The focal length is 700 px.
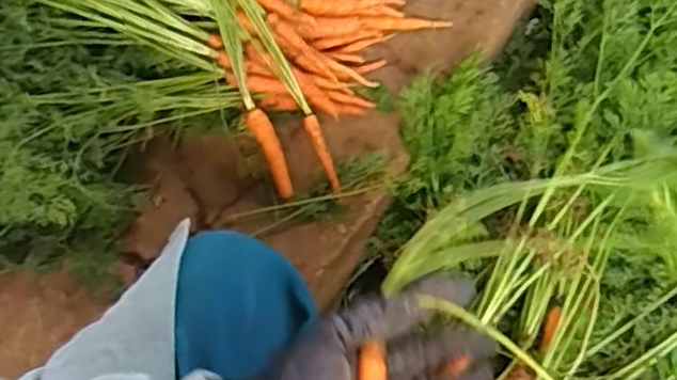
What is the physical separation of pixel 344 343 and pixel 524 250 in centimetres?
28.9

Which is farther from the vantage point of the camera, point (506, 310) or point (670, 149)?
point (506, 310)

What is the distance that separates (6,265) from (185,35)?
272 mm

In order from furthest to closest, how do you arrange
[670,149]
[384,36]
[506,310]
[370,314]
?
1. [384,36]
2. [506,310]
3. [670,149]
4. [370,314]

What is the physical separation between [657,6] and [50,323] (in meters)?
0.640

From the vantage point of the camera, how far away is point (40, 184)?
57.2cm

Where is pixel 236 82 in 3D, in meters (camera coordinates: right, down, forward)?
(-0.101, -0.106, 0.692)

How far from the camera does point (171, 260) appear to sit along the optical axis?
54.9cm

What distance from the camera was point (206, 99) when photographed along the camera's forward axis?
27.43 inches

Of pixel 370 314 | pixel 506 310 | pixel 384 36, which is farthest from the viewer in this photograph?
pixel 384 36

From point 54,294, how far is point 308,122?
285 mm

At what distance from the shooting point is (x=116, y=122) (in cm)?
66.5

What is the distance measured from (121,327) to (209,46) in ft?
0.986

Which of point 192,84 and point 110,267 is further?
point 192,84

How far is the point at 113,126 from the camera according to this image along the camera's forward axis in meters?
0.665

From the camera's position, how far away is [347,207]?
68.2cm

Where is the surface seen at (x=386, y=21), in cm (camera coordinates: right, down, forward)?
(5.2, -18.3, 76.5)

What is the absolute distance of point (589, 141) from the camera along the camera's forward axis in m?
0.676

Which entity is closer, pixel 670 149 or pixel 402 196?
pixel 670 149

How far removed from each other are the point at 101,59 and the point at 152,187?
13.0 cm

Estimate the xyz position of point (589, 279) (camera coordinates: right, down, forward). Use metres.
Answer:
(0.235, 0.083, 0.656)

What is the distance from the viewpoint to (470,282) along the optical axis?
704 millimetres

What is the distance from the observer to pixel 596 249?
653mm
